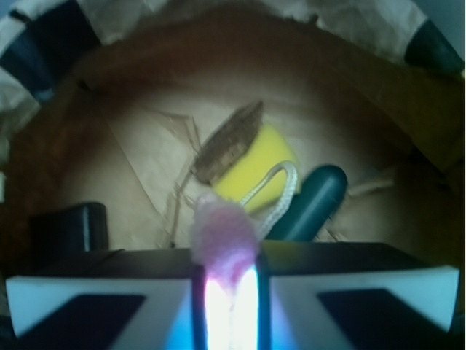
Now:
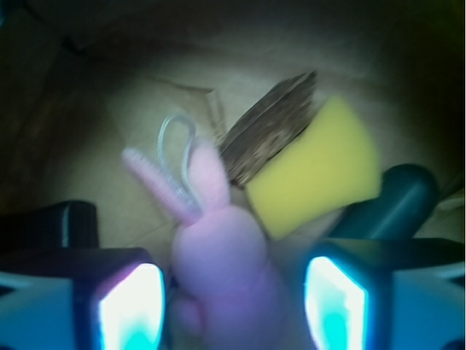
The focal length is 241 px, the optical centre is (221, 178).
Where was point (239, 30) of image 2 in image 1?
[207, 72]
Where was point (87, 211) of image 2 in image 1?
[99, 209]
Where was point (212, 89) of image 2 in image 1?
[189, 115]
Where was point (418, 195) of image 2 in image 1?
[331, 184]
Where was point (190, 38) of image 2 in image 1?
[172, 78]
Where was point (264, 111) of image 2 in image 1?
[226, 131]
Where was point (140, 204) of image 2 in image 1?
[138, 202]
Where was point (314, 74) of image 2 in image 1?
[261, 102]
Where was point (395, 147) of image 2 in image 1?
[322, 152]
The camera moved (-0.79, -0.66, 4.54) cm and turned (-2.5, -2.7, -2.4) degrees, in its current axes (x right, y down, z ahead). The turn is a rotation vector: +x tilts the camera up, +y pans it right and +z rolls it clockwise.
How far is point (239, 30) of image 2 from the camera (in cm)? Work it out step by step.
In image 1: (207, 72)
Lens distortion: small
Without the rotation = (207, 72) rotated by (2.5, 2.7, 2.4) degrees = (223, 59)
Parallax in y = 59 - 30 = 29 px
Pixels from centre = 59 - 178 = -119 px
Depth = (focal length × move down - pixels from centre × move ahead) / parallax = (241 × (-0.66) - (-119) × 4.54) / 29 = (-159.06 - (-540.26)) / 29 = 381.2 / 29 = 13.1 cm
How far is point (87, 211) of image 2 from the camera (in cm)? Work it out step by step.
In image 1: (99, 209)
Lens distortion: small
Without the rotation = (99, 209) rotated by (2.5, 2.7, 2.4) degrees = (112, 193)
Parallax in x = 112 - 87 = 25 px
Pixels from centre = 112 - 221 = -109 px
Depth = (focal length × move right - pixels from centre × move ahead) / parallax = (241 × (-0.79) - (-109) × 4.54) / 25 = (-190.39 - (-494.86)) / 25 = 304.47 / 25 = 12.2 cm
